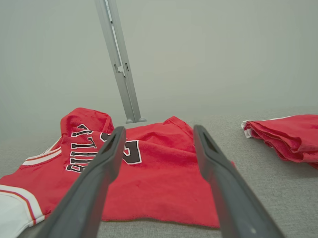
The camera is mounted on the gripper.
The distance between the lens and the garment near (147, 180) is 262 mm.
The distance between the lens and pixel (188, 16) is 622 mm.
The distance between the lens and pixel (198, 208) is 213 mm.
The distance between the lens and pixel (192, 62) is 693 mm.
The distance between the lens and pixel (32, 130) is 916 mm.
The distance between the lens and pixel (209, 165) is 83 mm.
